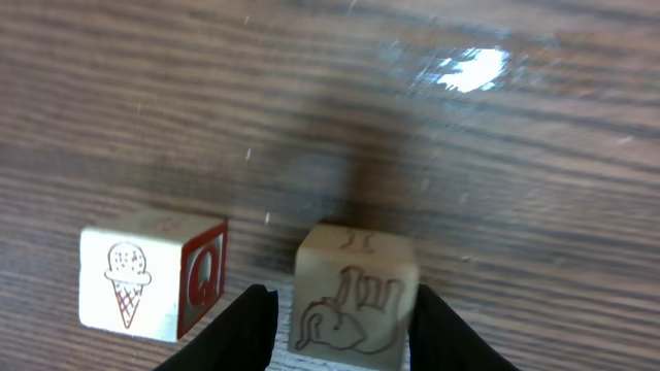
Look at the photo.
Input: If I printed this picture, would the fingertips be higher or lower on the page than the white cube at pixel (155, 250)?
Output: lower
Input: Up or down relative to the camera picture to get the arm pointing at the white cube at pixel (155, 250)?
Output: up
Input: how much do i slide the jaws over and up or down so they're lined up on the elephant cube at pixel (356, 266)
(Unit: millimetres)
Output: 7 mm to the right, 18 mm up
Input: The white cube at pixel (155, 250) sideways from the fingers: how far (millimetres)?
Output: 47 mm to the left
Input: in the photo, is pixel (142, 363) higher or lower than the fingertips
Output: lower
